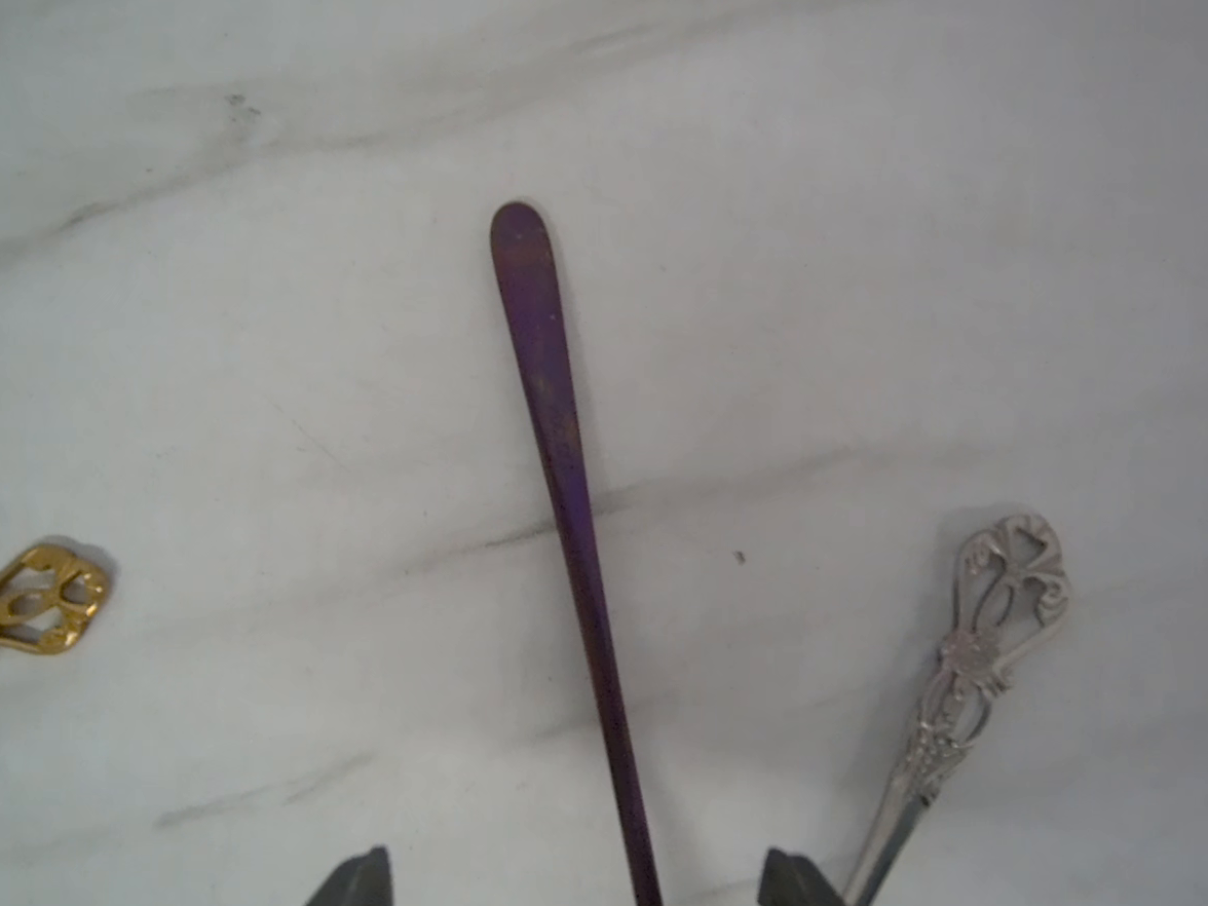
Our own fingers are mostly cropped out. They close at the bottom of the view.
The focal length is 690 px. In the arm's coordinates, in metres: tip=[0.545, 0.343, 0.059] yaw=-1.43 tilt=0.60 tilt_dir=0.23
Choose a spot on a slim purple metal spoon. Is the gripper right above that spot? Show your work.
Slim purple metal spoon: at (554, 417)
Where the gripper would land: (587, 824)
Gap right in the picture ≈ -0.006 m
Gap up in the picture ≈ 0.069 m
Picture right, in the arm's axes = (cos(yaw), sin(yaw)) = (cos(-1.43), sin(-1.43)) = (0.140, -0.990)
Picture up, in the arm's axes = (-sin(yaw), cos(yaw)) = (0.990, 0.140)
Move = gap right × picture right + gap up × picture up = -0.006 × (0.140, -0.990) + 0.069 × (0.990, 0.140) = (0.067, 0.016) m
Target = tip + move = (0.545, 0.343) + (0.067, 0.016) = (0.612, 0.359) m
Length of the move = √(0.067² + 0.016²) = 0.069 m
Lined up (within 0.02 m)? 0.069 ≥ 0.02, so no
